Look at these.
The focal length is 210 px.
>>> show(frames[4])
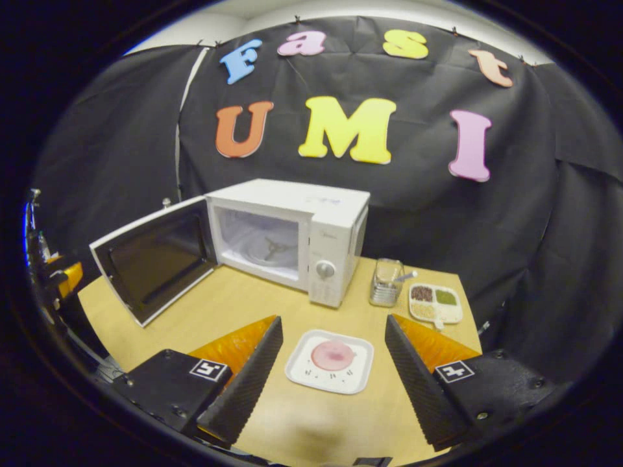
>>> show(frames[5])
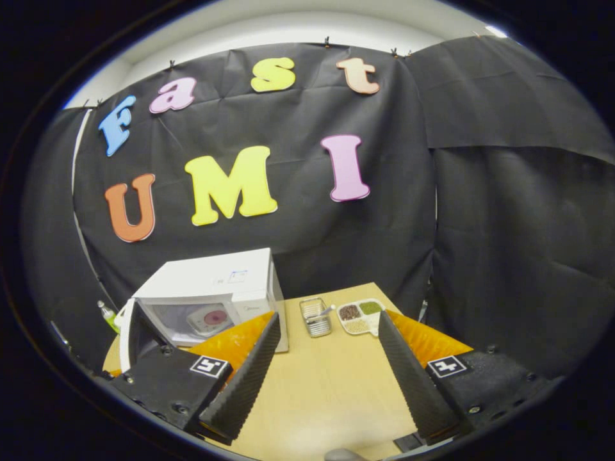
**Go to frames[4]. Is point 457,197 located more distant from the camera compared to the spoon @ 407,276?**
Yep

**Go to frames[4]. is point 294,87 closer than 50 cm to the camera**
Nope

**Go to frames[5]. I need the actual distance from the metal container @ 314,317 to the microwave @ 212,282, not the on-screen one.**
I'd say 33.5 cm.

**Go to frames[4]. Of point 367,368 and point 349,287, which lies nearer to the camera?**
It's point 367,368.

